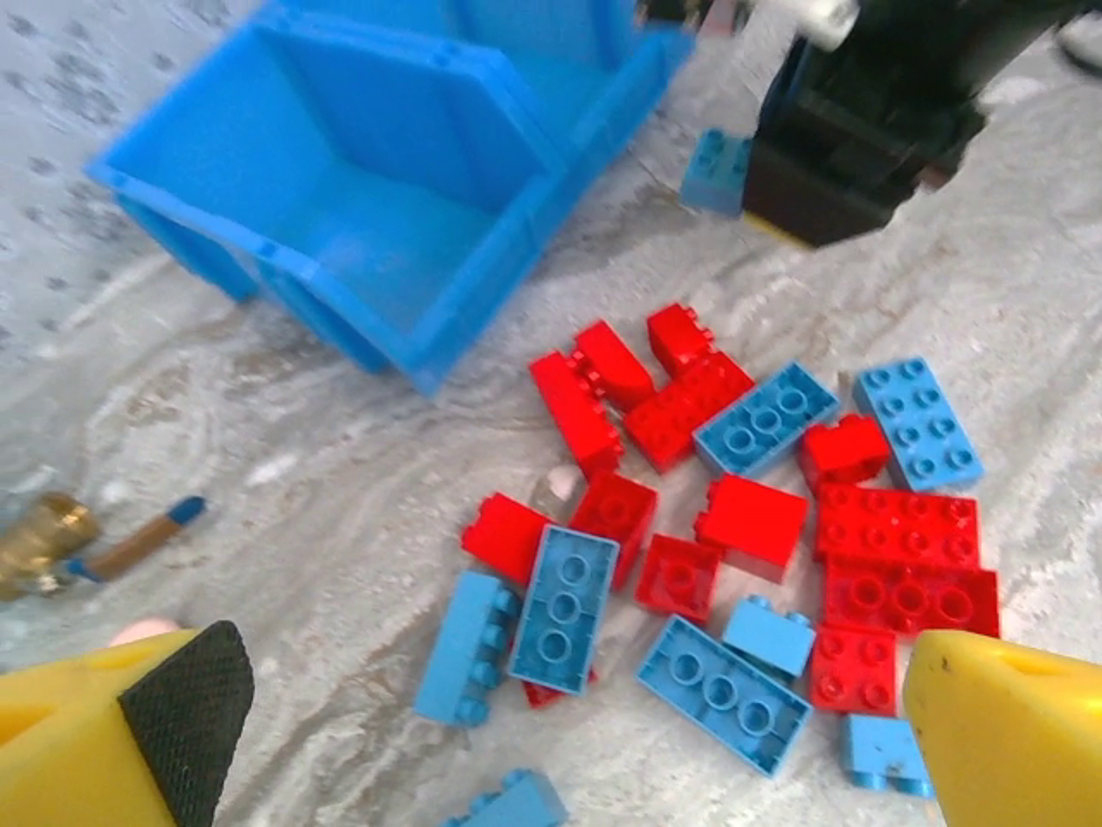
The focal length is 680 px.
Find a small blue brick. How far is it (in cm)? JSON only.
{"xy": [901, 395], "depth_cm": 31.5}
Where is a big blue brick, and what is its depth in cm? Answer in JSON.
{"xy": [691, 671], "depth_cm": 28.5}
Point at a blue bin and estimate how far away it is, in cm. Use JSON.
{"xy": [369, 164], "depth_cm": 49.6}
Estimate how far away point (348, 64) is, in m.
0.407
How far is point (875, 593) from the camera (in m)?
0.280
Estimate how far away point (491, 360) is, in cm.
40.2
